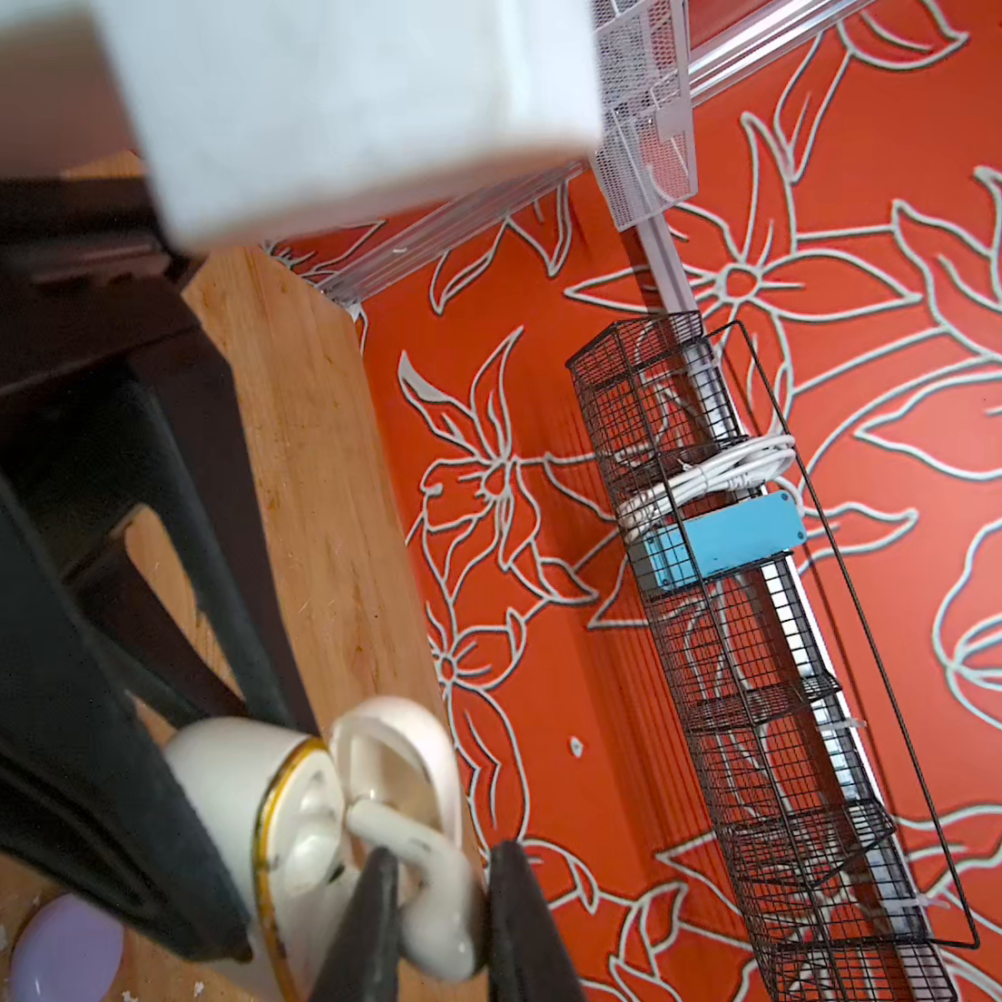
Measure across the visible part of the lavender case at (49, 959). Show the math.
Actual span: about 4.9 cm
Opposite edges: (16, 940), (107, 993)
Apparent span = sqrt((107 - 16)^2 + (993 - 940)^2) = 105 px
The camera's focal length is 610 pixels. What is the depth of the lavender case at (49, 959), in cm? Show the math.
Distance = focal length * actual span / apparent span = 610 * 4.9 / 105 = 28.5 cm
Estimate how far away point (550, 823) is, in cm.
70.3
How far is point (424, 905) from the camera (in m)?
0.091
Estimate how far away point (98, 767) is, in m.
0.076
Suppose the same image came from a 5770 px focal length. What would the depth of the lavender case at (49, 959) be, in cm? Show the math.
Distance = focal length * actual span / apparent span = 5770 * 4.9 / 105 = 269.3 cm
